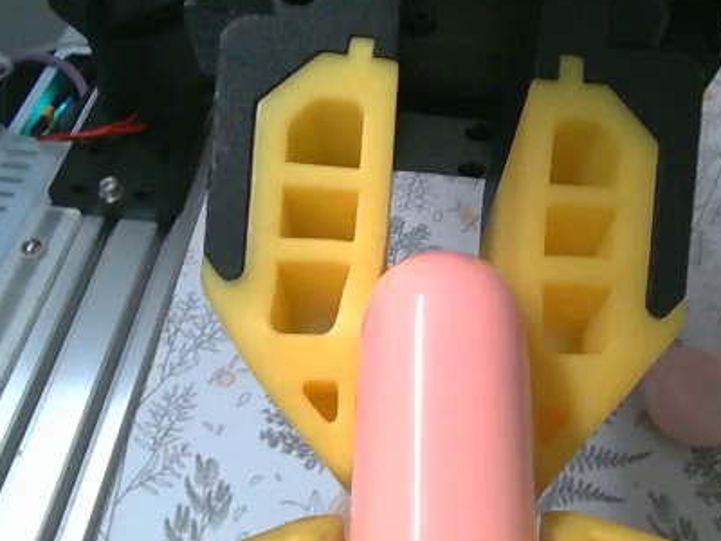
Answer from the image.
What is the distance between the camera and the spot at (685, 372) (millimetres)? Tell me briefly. I'd say 319 mm.
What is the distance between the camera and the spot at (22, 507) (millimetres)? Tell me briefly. I'd say 306 mm.
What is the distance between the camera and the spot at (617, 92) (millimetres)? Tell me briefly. I'd say 100 mm.
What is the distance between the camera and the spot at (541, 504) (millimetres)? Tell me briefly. I'd say 302 mm.
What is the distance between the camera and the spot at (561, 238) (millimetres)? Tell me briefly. I'd say 106 mm.
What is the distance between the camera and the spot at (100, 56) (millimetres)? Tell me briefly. I'd say 400 mm.
